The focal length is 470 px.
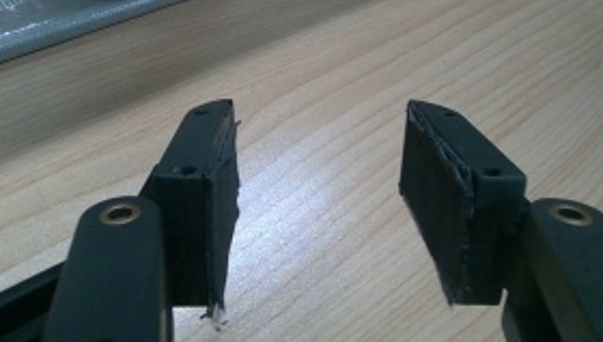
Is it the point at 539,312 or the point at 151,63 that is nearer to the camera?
the point at 539,312

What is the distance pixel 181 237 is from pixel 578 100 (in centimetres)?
24.4

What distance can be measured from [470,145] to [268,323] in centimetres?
9.6

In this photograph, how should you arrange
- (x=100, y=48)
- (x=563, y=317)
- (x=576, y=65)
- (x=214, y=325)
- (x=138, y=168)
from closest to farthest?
(x=563, y=317)
(x=214, y=325)
(x=138, y=168)
(x=100, y=48)
(x=576, y=65)

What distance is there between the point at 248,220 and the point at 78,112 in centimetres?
7.9

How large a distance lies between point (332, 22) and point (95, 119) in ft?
0.41

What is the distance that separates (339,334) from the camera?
159 mm

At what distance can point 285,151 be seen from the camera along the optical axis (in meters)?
0.19

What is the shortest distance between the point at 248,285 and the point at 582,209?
0.11m

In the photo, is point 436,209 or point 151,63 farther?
point 151,63

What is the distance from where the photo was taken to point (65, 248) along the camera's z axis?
0.499 ft

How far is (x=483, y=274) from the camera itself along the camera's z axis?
8.5 centimetres

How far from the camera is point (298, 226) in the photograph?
0.574ft

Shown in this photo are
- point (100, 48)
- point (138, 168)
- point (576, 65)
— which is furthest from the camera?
point (576, 65)

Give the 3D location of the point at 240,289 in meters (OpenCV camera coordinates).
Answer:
(-0.021, 0.040, 0.159)

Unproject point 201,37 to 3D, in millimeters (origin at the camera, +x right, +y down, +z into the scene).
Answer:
(-46, -62, 212)

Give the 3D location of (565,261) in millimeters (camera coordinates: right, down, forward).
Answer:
(36, 12, 65)

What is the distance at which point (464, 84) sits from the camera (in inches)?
9.29

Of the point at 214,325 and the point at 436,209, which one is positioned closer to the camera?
the point at 436,209

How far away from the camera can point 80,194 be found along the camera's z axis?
162 millimetres

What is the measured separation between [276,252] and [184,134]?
0.09 meters

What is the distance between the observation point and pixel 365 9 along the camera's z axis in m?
0.25

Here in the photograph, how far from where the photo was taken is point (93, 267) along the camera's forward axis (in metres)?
0.06
